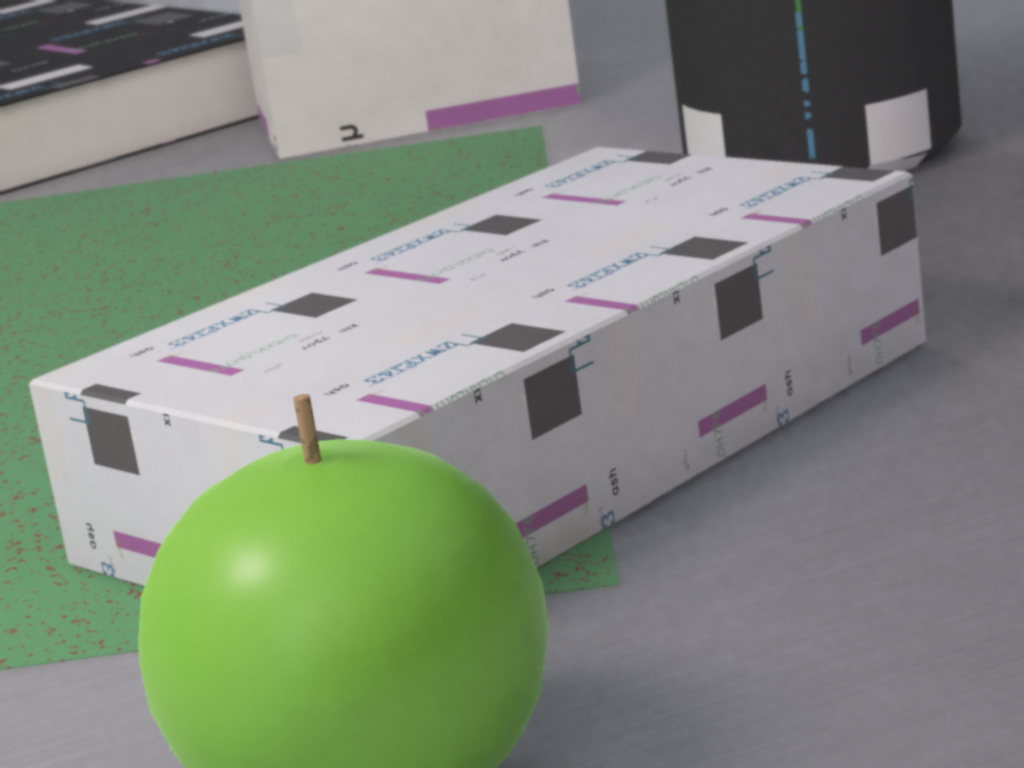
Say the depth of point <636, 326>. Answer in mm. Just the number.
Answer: 441
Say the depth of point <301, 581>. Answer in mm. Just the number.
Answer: 320
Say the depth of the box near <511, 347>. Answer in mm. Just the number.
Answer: 428
